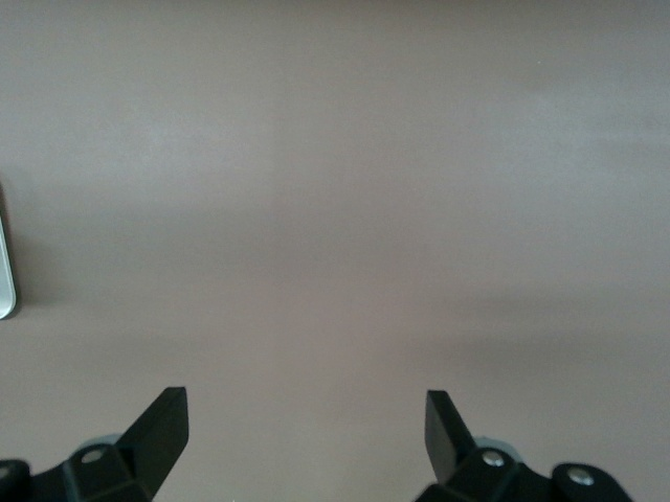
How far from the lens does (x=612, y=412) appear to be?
0.604 meters

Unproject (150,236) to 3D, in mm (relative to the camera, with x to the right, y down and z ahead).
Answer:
(-267, -22, 574)

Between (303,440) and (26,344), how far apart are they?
437 mm

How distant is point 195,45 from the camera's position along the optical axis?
1.767 feet

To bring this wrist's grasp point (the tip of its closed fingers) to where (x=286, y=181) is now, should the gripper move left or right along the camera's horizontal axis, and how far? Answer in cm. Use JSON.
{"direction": "left", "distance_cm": 6.0}

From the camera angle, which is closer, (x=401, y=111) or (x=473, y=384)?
(x=401, y=111)

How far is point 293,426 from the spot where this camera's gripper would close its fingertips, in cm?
49.5

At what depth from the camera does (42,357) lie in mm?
599

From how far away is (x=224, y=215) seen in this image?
56.9 cm

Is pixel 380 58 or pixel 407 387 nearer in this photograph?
pixel 380 58

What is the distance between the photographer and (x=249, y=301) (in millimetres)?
586

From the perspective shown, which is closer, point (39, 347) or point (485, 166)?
point (485, 166)

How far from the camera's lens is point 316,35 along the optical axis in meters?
0.536

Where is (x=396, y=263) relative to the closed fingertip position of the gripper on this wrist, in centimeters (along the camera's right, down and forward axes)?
(9.4, -4.5, 41.3)

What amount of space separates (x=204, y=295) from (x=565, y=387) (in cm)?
55.1

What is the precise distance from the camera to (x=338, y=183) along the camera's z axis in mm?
562

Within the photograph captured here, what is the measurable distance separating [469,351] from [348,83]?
0.418 metres

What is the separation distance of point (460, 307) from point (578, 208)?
21.5 centimetres

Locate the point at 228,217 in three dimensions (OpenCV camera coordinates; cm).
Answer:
(-15.3, -5.0, 57.0)

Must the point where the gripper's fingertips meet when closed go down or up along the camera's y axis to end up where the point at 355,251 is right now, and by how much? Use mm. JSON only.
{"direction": "up", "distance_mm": 61}

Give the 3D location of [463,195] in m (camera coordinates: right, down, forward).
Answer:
(0.175, -0.080, 0.563)

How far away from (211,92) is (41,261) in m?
0.348

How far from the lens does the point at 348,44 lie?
53.7cm

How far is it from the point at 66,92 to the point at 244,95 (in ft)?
0.802

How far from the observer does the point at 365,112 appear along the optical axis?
0.549 meters
